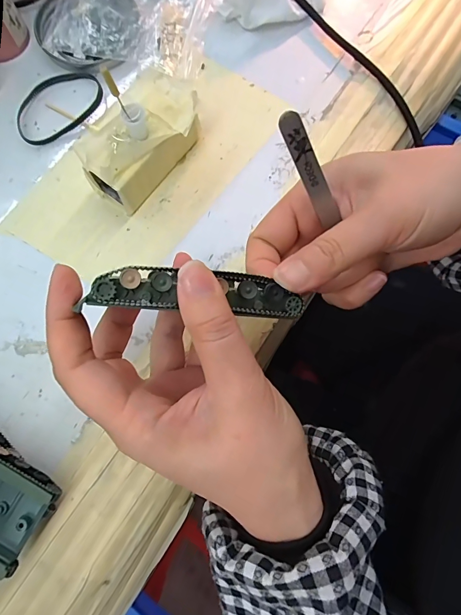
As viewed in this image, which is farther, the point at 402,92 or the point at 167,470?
the point at 402,92

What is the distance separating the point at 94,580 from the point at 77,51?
0.355 meters

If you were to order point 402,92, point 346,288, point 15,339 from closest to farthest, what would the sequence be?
point 346,288
point 15,339
point 402,92

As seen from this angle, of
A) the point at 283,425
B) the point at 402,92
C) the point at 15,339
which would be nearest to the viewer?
the point at 283,425

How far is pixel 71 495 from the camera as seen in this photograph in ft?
0.660

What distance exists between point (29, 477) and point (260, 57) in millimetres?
323

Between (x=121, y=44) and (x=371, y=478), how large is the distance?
0.330 meters

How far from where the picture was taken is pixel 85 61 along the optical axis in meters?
0.272

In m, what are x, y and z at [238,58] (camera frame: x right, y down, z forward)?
(0.007, -0.195, 0.280)

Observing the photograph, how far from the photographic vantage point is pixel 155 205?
250mm

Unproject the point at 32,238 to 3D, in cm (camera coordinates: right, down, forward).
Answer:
(-13.6, -4.8, 24.5)

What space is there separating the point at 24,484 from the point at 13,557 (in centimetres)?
3.6

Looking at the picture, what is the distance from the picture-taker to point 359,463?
0.176m

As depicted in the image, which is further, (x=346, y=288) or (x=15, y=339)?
(x=15, y=339)

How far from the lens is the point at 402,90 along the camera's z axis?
0.862 feet

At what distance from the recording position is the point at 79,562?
192 mm

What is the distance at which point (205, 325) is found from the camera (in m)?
0.139

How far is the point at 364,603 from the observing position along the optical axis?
166mm

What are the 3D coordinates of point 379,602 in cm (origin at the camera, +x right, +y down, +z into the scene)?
(6.9, 13.6, 16.5)

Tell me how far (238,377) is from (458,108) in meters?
0.515

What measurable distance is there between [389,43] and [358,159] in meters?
0.181

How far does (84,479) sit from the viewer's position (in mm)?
204

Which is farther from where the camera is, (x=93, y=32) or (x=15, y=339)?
(x=93, y=32)
